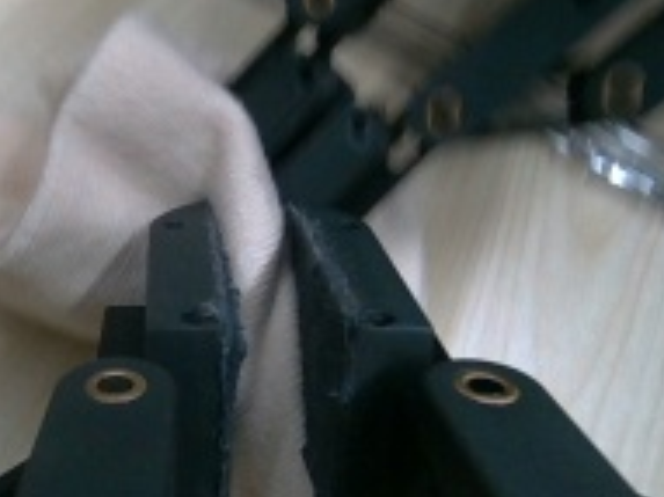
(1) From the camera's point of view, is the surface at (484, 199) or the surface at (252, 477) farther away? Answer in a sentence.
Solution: Looking at the surface at (252, 477) and the surface at (484, 199), the one further back is the surface at (484, 199).
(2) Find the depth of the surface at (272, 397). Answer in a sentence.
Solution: Measured from the camera, the surface at (272, 397) is 0.088 meters away.
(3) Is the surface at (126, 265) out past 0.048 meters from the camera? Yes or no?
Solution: Yes.
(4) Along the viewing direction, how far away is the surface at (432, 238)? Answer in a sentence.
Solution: The surface at (432, 238) lies at roughly 0.169 meters from the camera.
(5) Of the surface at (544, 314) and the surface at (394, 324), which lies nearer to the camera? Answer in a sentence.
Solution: Of the surface at (544, 314) and the surface at (394, 324), the one in front from the camera's view is the surface at (394, 324).
